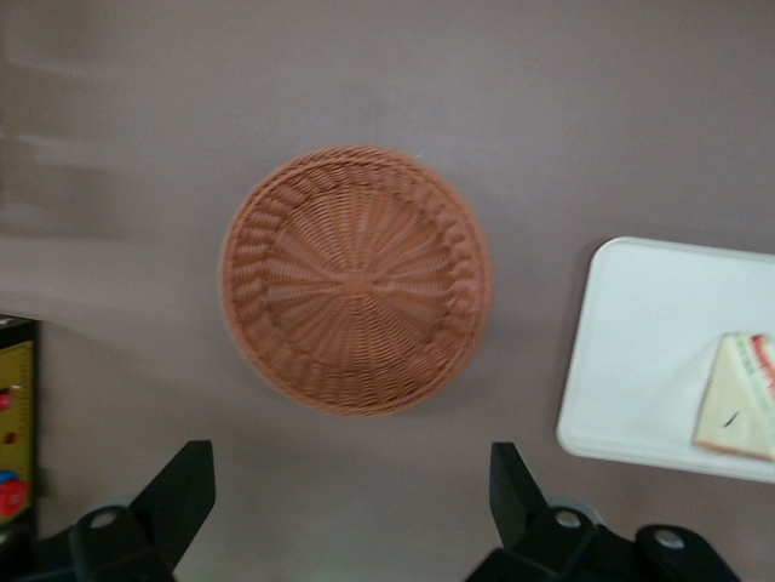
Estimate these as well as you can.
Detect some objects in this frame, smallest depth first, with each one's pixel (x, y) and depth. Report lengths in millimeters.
- brown wicker basket: [356, 280]; 542 mm
- white tray: [654, 315]; 543 mm
- black yellow box: [18, 336]; 555 mm

